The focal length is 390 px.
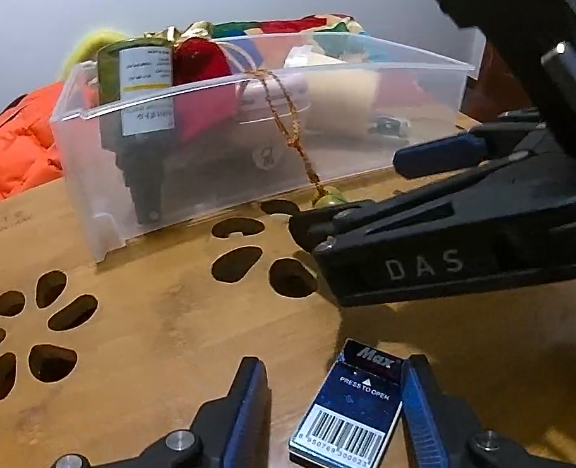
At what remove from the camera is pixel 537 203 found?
0.070 m

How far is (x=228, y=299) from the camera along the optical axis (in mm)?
163

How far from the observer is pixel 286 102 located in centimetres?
18.8

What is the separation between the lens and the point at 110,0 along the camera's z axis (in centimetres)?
124.8

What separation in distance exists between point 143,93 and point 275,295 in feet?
0.365

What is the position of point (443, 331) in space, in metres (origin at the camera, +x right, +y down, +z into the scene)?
(0.063, 0.039, 0.144)

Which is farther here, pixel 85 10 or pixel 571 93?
pixel 85 10

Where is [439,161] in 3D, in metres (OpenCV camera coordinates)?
(0.077, -0.039, 0.188)

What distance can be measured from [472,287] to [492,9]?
0.222ft

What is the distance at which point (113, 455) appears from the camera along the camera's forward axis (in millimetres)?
106

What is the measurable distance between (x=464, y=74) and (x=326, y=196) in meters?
0.139

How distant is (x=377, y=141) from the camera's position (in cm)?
23.1

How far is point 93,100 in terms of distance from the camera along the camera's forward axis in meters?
0.269

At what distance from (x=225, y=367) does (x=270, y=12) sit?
70.62 inches

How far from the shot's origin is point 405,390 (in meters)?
0.106

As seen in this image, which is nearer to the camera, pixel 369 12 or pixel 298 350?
pixel 298 350

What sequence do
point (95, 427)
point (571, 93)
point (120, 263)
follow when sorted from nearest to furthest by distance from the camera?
point (571, 93), point (95, 427), point (120, 263)
